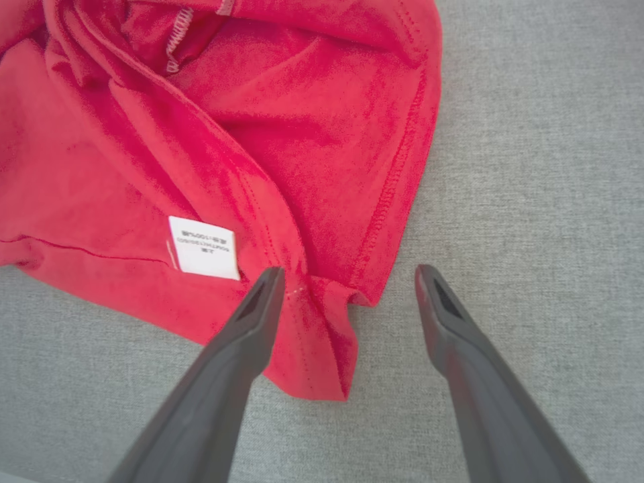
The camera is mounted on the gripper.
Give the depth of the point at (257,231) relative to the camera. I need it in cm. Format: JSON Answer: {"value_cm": 14.7}
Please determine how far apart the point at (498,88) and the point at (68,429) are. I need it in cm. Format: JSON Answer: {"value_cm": 28.6}
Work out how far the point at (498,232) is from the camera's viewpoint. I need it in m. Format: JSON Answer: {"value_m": 0.138}
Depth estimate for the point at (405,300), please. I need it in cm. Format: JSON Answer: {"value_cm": 14.2}
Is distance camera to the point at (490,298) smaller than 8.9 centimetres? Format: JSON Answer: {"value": false}
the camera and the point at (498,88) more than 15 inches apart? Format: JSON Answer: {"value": false}
